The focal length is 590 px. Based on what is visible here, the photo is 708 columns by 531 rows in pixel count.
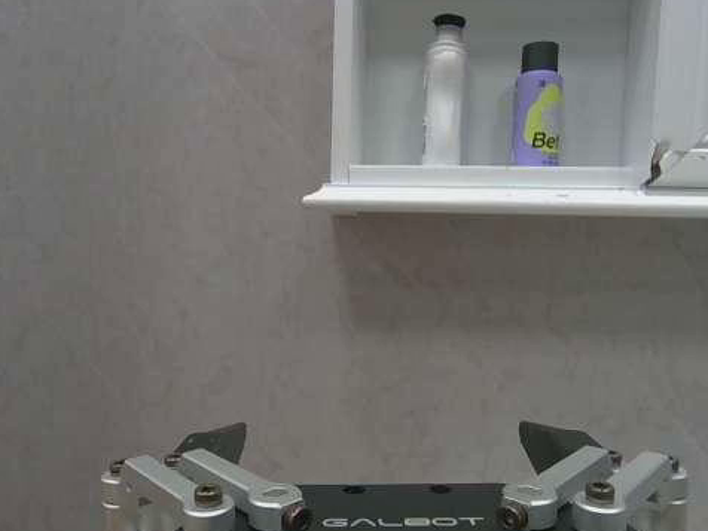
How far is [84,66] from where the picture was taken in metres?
0.68

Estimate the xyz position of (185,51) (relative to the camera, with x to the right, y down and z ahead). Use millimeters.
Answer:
(-189, -240, 662)

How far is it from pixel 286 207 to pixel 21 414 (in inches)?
16.71

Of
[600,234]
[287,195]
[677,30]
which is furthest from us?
[287,195]

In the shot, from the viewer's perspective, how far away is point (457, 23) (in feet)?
1.85

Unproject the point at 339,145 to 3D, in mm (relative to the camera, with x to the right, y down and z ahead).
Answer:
(-13, -111, 543)

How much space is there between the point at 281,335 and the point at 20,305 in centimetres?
33.0

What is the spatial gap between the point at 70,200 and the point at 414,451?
1.622 feet

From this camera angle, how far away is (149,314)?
2.229 ft

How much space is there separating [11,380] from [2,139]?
0.29 metres

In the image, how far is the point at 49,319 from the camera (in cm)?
69.7

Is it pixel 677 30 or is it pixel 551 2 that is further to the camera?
pixel 551 2

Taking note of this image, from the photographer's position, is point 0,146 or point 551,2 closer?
point 551,2

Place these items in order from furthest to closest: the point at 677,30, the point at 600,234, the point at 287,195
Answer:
1. the point at 287,195
2. the point at 600,234
3. the point at 677,30

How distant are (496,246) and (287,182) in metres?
0.24

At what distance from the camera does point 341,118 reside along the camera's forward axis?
0.54 metres

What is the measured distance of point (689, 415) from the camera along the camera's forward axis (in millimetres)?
589

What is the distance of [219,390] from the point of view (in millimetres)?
671

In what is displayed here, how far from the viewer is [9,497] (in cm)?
71.5

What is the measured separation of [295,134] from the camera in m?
0.65

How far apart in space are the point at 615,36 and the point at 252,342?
500mm

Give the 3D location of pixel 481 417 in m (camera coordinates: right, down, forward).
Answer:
(0.139, 0.165, 0.624)
